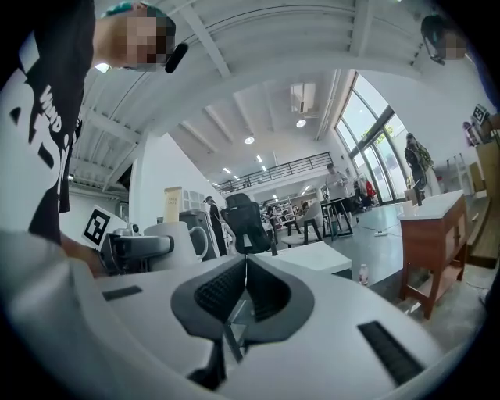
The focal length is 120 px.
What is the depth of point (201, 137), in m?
5.656
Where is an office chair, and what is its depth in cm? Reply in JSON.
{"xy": [243, 223], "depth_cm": 137.6}
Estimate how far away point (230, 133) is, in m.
6.007
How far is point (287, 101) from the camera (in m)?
4.271
